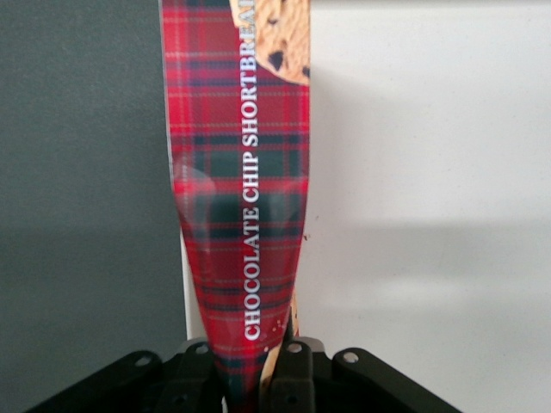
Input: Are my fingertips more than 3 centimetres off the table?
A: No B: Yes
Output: B
